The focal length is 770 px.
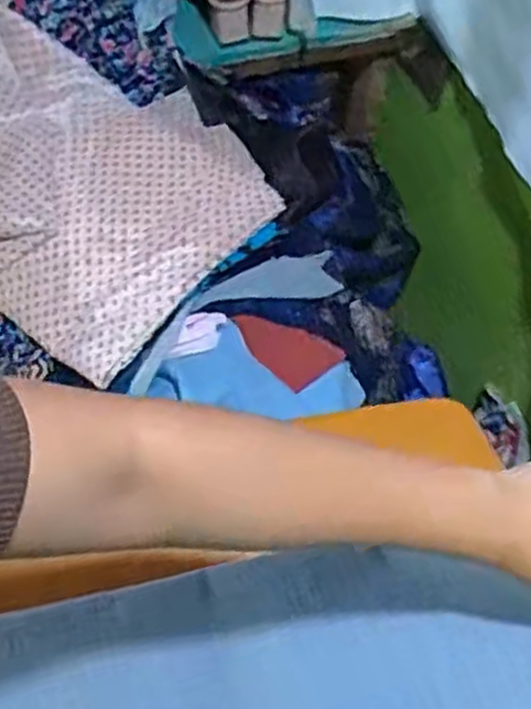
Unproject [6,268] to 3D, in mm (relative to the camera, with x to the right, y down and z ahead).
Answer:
(-310, -103, 896)

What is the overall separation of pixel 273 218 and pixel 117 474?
24.87 inches

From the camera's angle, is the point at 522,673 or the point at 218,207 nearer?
the point at 522,673

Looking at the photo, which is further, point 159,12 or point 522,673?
point 159,12

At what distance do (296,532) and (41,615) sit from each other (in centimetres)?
26.6

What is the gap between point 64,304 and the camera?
2.830 feet

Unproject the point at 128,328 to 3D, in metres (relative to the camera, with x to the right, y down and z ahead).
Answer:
(-0.148, -0.028, 0.818)

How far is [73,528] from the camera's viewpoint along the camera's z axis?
0.31 m

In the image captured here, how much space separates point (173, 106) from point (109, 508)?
2.479 ft

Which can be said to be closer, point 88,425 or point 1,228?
point 88,425

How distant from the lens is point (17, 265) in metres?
0.89

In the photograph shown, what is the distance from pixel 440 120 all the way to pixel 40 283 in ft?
2.20

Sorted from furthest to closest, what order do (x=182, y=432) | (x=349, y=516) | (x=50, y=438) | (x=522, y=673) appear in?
(x=522, y=673)
(x=349, y=516)
(x=182, y=432)
(x=50, y=438)

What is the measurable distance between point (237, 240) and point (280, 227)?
2.48 inches

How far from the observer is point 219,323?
0.84 metres

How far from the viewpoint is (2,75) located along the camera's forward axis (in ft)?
3.05

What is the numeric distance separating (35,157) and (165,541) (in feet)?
2.33

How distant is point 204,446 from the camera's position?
328 millimetres

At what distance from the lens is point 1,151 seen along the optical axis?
3.089ft

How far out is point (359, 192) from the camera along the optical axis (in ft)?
3.42

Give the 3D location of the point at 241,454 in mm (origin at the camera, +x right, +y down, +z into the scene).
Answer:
(-11, 43, 334)

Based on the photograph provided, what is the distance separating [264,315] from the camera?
0.88m

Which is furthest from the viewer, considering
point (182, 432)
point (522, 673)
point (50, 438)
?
point (522, 673)
